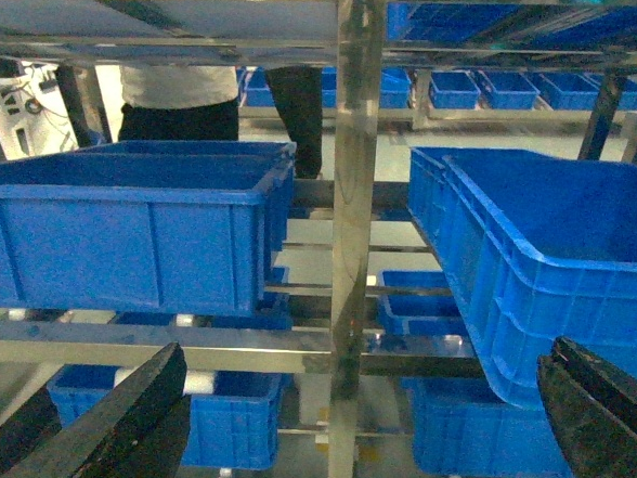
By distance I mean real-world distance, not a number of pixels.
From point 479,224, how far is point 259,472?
798 millimetres

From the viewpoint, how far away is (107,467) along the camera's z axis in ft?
0.241

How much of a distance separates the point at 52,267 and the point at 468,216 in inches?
21.86

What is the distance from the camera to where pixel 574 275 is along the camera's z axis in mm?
360

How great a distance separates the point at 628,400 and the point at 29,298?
2.267 feet

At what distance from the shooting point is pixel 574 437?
8.5 cm

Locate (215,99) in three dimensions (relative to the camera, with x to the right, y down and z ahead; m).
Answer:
(-0.325, -0.441, 1.393)

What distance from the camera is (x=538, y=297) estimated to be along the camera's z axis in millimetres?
378

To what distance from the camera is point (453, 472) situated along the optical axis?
820 millimetres

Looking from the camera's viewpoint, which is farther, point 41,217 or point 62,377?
point 62,377

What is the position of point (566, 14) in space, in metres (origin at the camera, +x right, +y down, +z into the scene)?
(0.242, -0.219, 0.424)

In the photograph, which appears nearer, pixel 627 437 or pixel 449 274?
pixel 627 437

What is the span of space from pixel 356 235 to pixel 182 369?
0.364m

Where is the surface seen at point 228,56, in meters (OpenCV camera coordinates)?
(-0.173, -0.349, 0.847)

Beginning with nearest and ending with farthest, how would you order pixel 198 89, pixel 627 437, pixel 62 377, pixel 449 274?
pixel 627 437 < pixel 449 274 < pixel 62 377 < pixel 198 89

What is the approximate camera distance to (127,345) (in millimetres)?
546

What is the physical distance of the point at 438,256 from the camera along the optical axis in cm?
75.4

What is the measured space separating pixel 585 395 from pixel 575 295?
33.6cm

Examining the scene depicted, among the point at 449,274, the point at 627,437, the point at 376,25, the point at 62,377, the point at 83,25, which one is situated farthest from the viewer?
the point at 62,377

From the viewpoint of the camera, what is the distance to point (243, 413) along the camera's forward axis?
78.7 cm

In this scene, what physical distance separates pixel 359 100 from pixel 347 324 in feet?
0.823

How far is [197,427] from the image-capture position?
0.813 metres

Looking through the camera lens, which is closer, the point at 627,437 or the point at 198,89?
the point at 627,437
